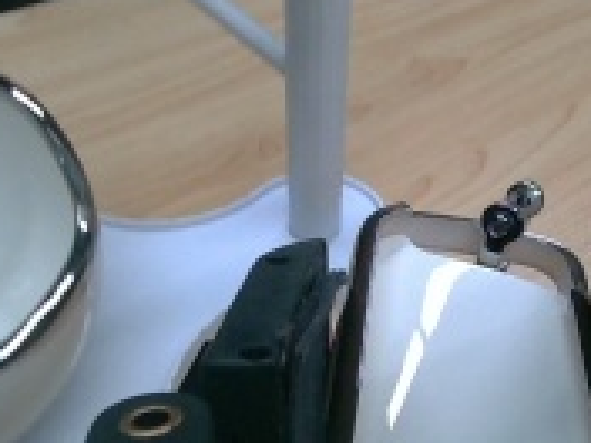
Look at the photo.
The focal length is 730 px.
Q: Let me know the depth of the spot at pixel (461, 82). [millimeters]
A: about 372 mm
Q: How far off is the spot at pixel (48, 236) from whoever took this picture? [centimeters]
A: about 23.0 cm
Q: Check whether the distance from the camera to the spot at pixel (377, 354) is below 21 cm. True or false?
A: true
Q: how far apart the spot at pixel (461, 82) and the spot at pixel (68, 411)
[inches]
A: about 9.7 in
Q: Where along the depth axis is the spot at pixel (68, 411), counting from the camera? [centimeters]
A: about 22.9 cm
